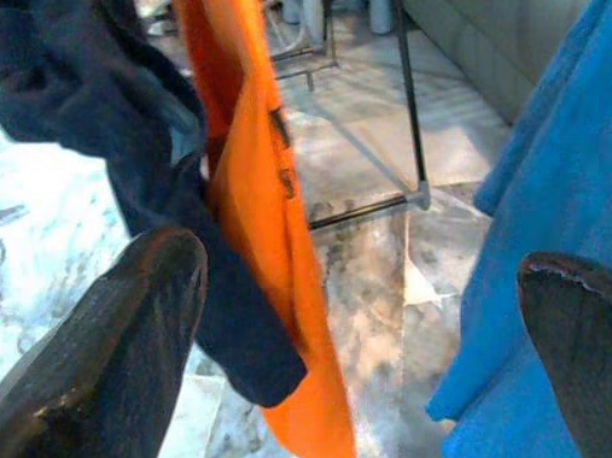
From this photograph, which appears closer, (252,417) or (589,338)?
(589,338)

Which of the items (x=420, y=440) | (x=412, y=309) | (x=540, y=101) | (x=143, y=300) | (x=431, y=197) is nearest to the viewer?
(x=143, y=300)

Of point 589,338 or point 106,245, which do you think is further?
point 106,245

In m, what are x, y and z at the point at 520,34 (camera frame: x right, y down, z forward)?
(0.426, -0.386, 0.940)

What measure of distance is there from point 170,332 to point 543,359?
2.71 inches

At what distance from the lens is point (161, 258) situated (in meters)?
0.083

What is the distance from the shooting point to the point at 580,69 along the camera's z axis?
13.21 inches

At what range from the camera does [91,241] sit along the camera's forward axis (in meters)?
1.175

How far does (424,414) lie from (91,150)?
69.3 cm

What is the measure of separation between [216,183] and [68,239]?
3.277 feet

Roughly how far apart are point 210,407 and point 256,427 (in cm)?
9.1

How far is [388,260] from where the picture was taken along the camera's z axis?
0.994 metres

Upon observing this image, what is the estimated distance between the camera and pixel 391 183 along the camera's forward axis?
3.725 feet

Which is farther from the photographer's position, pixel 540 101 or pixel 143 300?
pixel 540 101

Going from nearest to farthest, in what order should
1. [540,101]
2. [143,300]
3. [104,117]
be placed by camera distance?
1. [143,300]
2. [104,117]
3. [540,101]

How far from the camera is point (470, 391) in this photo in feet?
2.014

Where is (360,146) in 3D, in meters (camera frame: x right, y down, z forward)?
(0.141, -0.210, 1.242)

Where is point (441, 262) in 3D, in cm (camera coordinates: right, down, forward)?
(27.4, 6.8, 97.0)

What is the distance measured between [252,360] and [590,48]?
0.322m

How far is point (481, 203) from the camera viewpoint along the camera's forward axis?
0.513 m

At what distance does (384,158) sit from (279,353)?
35.63 inches

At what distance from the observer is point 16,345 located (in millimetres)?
999

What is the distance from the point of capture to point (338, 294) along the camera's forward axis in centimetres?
95.7
